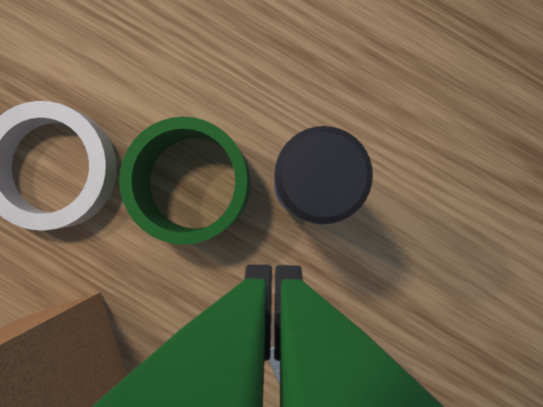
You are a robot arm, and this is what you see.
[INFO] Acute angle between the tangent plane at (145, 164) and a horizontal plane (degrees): 90
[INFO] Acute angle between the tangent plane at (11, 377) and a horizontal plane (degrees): 90
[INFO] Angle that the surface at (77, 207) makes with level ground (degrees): 0
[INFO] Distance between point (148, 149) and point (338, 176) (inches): 7
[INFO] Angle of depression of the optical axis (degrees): 90
